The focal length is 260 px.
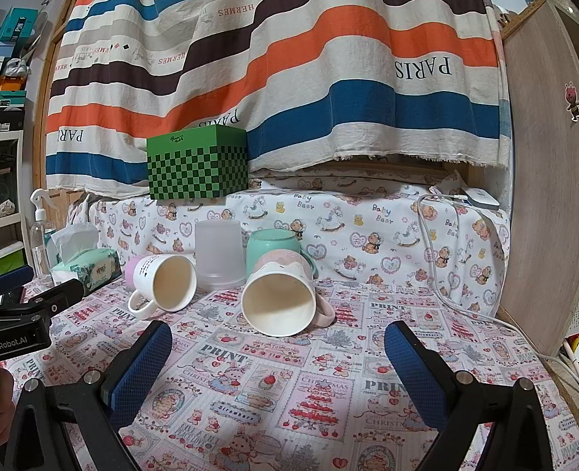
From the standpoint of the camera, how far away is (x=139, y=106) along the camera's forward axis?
501 mm

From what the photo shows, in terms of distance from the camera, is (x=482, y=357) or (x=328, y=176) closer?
(x=482, y=357)

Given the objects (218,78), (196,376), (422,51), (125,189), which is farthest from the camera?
(125,189)

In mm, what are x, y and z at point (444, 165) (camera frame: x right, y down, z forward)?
(343, -158, 475)

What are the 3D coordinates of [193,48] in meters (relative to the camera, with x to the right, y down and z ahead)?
(-0.200, -0.409, 0.413)

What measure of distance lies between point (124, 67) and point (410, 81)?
25.75 inches

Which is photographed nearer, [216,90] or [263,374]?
[263,374]

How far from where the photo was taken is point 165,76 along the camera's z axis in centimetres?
51.5

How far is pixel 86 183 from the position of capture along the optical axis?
0.534m

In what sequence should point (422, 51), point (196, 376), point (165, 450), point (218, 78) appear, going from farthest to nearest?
point (218, 78) > point (422, 51) > point (196, 376) > point (165, 450)

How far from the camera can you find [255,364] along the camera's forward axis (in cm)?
23.3

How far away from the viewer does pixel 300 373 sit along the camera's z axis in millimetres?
221

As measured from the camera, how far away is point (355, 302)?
36.6cm

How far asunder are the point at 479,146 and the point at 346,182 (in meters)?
0.283

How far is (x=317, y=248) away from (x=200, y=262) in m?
0.199

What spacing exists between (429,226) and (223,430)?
40.3 cm

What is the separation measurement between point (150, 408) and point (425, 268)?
1.439ft

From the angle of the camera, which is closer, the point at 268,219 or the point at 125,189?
the point at 268,219

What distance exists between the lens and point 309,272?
312 millimetres

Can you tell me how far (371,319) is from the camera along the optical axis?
31.8 centimetres

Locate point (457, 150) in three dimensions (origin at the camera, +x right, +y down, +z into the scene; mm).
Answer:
(274, -142, 335)

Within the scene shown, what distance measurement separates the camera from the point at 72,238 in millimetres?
348

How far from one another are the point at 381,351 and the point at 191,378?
203mm
